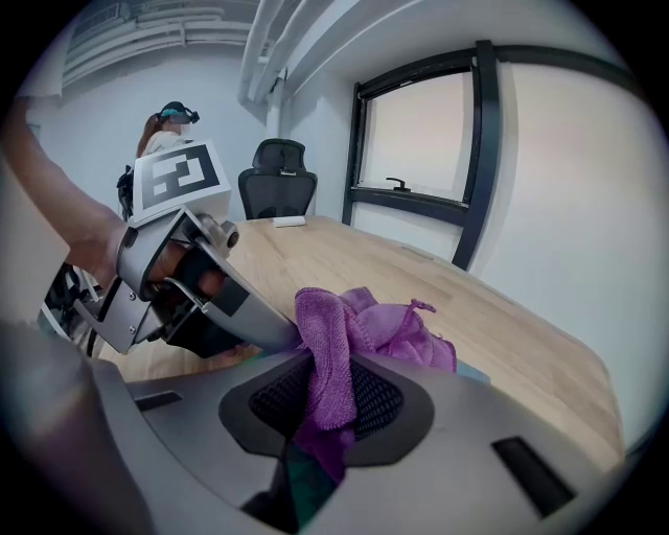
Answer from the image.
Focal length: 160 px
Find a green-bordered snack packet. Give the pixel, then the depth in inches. not visible
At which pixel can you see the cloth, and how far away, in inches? (355,335), 4 in
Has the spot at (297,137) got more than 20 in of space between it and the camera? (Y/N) Y
